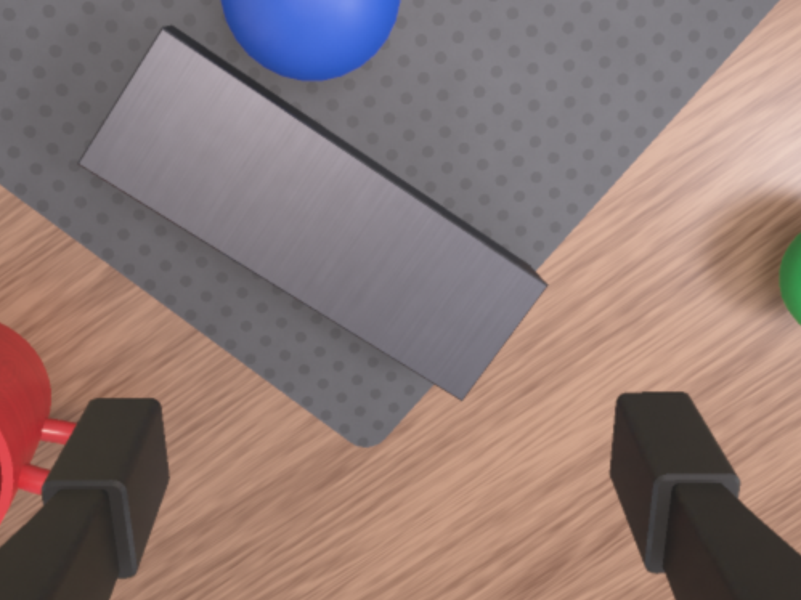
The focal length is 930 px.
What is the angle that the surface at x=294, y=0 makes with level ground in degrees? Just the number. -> 12
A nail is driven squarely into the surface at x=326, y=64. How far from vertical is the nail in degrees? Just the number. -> 56
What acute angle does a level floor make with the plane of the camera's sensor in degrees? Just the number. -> 19
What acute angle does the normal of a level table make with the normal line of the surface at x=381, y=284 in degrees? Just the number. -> 0
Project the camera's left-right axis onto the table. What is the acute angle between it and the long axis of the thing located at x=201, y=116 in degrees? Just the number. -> 35
